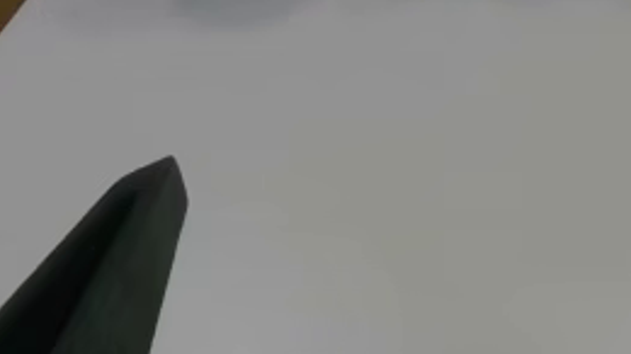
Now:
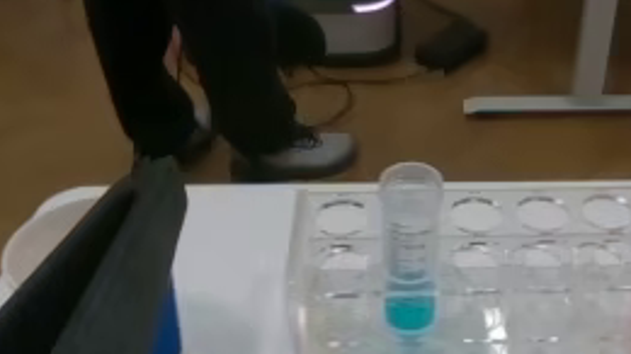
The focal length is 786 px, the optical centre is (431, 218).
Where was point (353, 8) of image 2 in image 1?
out of view
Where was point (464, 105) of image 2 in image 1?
out of view
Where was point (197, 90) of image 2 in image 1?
out of view
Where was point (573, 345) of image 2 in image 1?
out of view
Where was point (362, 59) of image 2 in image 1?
out of view
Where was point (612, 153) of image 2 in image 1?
out of view
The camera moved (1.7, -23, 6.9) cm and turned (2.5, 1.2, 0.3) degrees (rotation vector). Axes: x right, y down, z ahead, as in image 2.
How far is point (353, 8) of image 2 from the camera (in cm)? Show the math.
Match in image 1: out of view, so can't triangulate
Estimated depth ≈ 200.7 cm
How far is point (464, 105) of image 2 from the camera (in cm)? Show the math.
Match in image 1: out of view, so can't triangulate
Estimated depth ≈ 192.5 cm
